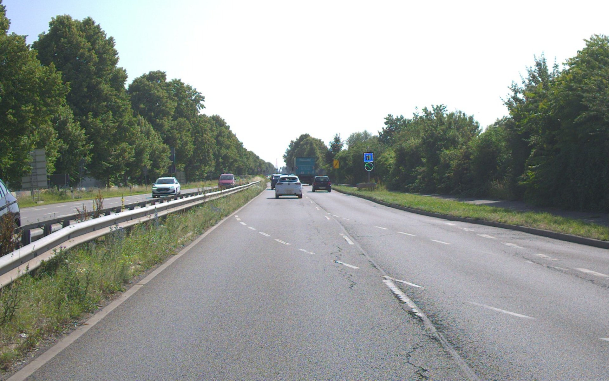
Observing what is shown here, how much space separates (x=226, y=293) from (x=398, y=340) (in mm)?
4122

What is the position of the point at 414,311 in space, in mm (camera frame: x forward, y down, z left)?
(12151, 1391, -1251)

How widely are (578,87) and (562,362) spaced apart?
103 ft

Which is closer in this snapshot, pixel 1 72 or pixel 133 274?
pixel 133 274

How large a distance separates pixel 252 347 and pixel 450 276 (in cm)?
745

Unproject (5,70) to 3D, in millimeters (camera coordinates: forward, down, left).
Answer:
(61214, -6524, 16706)

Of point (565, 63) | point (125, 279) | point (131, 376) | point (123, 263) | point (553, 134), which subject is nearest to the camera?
point (131, 376)

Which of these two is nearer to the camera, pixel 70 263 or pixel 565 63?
pixel 70 263

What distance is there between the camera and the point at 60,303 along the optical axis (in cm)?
1093

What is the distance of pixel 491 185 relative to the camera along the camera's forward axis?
58306 mm

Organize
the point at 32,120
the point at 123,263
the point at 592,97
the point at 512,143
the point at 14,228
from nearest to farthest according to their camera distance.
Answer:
the point at 14,228, the point at 123,263, the point at 592,97, the point at 512,143, the point at 32,120

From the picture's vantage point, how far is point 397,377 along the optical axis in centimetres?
827

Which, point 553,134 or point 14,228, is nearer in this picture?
point 14,228

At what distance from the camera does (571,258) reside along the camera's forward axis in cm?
2061

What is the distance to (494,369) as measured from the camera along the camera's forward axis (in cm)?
873

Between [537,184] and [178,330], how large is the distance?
33.8 meters

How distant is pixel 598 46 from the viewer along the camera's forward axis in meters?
39.8

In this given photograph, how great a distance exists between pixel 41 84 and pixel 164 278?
60879mm

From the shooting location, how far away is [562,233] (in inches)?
1065

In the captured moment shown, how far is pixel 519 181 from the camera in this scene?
52205 millimetres

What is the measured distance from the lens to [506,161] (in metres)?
58.2

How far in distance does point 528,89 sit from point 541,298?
36.3 meters

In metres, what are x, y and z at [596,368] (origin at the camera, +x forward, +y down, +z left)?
(8.83, 1.47, -2.39)
